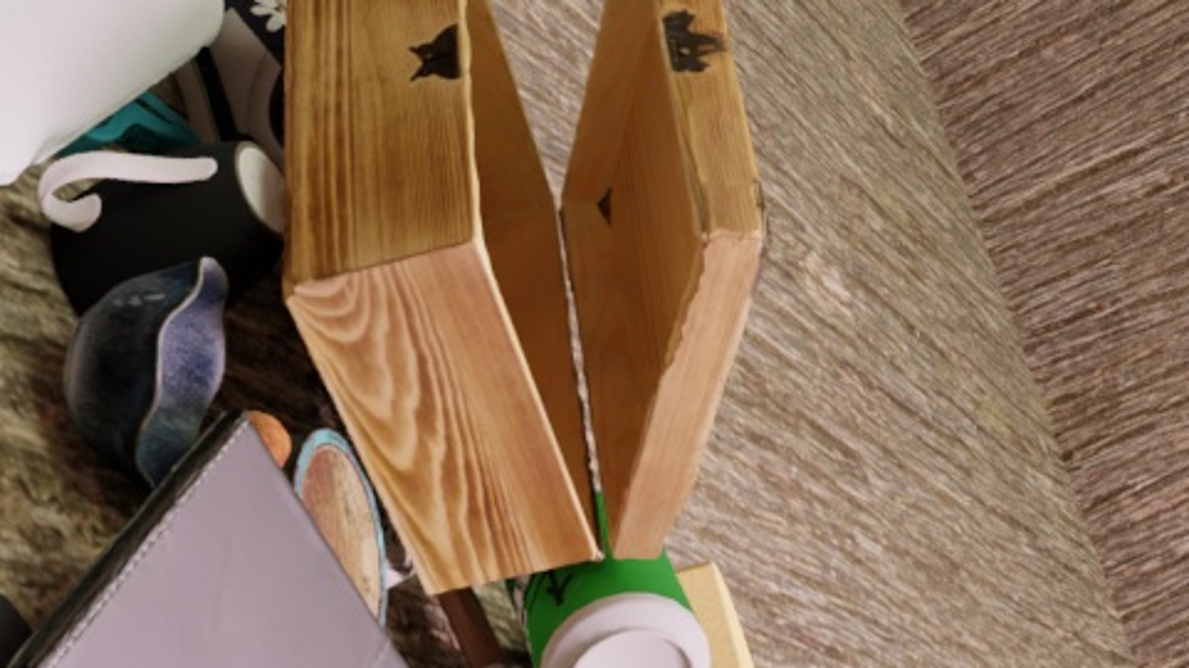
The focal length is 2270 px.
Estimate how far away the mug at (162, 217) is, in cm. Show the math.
Edges: (49, 239), (285, 194)
Physical size: about 11.4 cm
Apparent size = sqrt((285 - 49)^2 + (239 - 194)^2) = 240 px
Distance = focal length * physical size / apparent size = 2270 * 11.4 / 240 = 107.8 cm
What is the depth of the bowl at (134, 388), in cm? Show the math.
Edges: (213, 258), (127, 473)
Physical size: about 10.6 cm
Apparent size = sqrt((213 - 127)^2 + (473 - 258)^2) = 232 px
Distance = focal length * physical size / apparent size = 2270 * 10.6 / 232 = 103.7 cm
